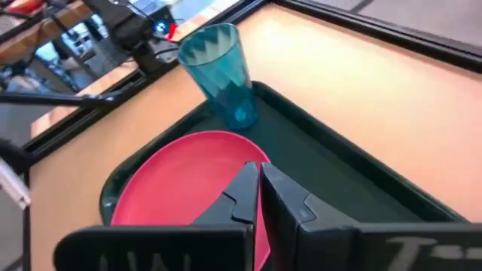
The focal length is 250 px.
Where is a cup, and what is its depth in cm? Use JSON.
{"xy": [209, 62], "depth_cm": 30.6}
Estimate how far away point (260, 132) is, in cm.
41.2
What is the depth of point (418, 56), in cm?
42.4
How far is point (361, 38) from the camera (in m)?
0.490
